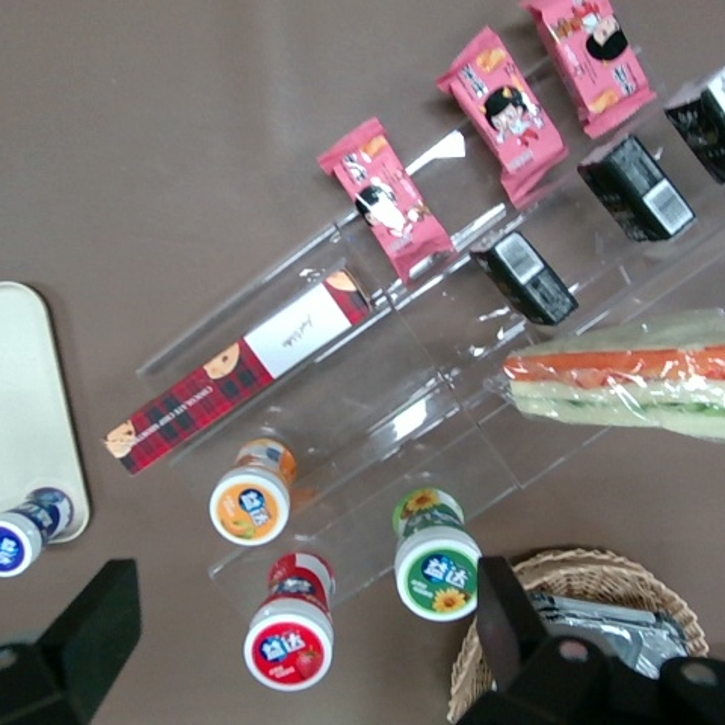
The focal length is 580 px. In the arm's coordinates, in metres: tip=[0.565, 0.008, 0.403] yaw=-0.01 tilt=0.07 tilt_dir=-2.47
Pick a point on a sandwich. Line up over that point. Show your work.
Sandwich: at (669, 370)
Going straight down, the gripper lands at: (363, 347)
Gap right in the picture ≈ 0.177 m
Gap up in the picture ≈ 0.018 m, ignoring height (the point only appears below the landing spot because of the viewpoint)
Picture right, in the arm's axes = (cos(yaw), sin(yaw)) = (cos(-0.01), sin(-0.01)) = (1.000, -0.010)
Picture up, in the arm's axes = (-sin(yaw), cos(yaw)) = (0.010, 1.000)
Move = gap right × picture right + gap up × picture up = 0.177 × (1.000, -0.010) + 0.018 × (0.010, 1.000) = (0.177, 0.016) m
Goal = tip + move = (0.565, 0.008) + (0.177, 0.016) = (0.742, 0.024) m
Distance to move = √(0.177² + 0.016²) = 0.178 m
Lined up already (within 0.02 m)? 0.178 ≥ 0.02, so no
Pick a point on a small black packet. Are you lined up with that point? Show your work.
Small black packet: at (512, 263)
Going straight down, the gripper lands at: (363, 347)
Gap right in the picture ≈ 0.107 m
Gap up in the picture ≈ 0.077 m
Picture right, in the arm's axes = (cos(yaw), sin(yaw)) = (cos(-0.01), sin(-0.01)) = (1.000, -0.010)
Picture up, in the arm's axes = (-sin(yaw), cos(yaw)) = (0.010, 1.000)
Move = gap right × picture right + gap up × picture up = 0.107 × (1.000, -0.010) + 0.077 × (0.010, 1.000) = (0.108, 0.076) m
Goal = tip + move = (0.565, 0.008) + (0.108, 0.076) = (0.673, 0.084) m
Distance to move = √(0.108² + 0.076²) = 0.132 m
Lined up (within 0.02 m)? 0.132 ≥ 0.02, so no
